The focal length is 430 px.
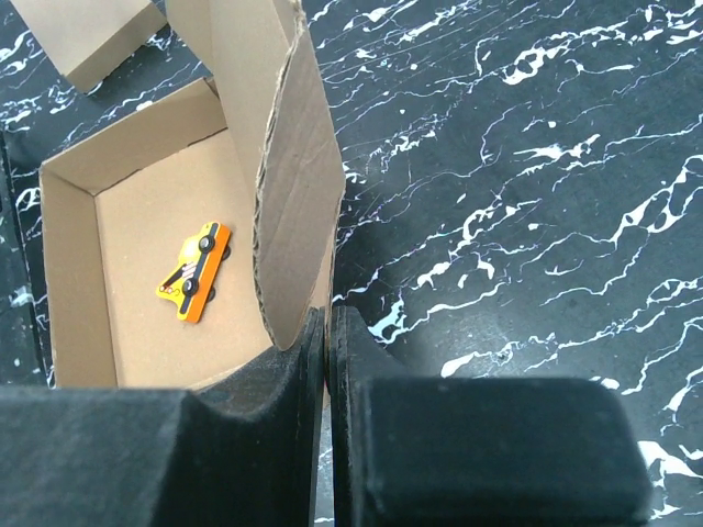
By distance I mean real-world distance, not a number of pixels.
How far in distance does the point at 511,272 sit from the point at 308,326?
0.24 meters

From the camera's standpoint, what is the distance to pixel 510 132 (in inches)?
13.99

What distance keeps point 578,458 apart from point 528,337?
0.30 m

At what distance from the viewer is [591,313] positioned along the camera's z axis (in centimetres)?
30.0

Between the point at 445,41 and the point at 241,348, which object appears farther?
the point at 445,41

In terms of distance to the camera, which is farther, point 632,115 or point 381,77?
point 381,77

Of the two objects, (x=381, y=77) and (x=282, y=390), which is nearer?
(x=282, y=390)

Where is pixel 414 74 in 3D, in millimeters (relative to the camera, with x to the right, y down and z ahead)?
(57, -178, 396)

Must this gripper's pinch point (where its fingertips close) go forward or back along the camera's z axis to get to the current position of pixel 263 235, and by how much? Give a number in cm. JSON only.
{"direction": "back", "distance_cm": 4.9}

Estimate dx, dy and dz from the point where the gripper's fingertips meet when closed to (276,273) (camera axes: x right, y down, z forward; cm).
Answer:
(-1.1, -1.5, -4.2)

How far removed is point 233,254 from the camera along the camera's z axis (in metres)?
0.39

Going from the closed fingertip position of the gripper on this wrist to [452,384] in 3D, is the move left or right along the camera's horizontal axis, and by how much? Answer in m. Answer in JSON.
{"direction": "right", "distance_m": 0.016}

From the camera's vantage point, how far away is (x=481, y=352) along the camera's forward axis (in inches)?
12.26

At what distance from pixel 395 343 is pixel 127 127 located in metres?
0.31

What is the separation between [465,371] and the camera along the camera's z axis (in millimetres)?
310

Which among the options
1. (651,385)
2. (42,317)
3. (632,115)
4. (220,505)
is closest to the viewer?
(220,505)

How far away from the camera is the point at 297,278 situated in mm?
118

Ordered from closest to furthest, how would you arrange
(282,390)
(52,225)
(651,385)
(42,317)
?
(282,390), (651,385), (52,225), (42,317)

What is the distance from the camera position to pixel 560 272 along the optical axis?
0.31 m

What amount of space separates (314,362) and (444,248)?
24.9 centimetres

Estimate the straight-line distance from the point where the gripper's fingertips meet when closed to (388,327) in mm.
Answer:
191

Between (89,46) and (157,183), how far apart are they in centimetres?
20.7

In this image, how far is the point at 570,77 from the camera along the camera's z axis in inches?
14.02

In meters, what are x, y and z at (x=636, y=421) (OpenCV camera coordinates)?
(0.022, 0.012, 0.033)

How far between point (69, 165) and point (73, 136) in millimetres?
125

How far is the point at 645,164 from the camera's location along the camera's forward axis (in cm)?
32.0

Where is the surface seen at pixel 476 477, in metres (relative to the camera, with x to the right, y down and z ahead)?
(0.009, 0.014, 0.030)
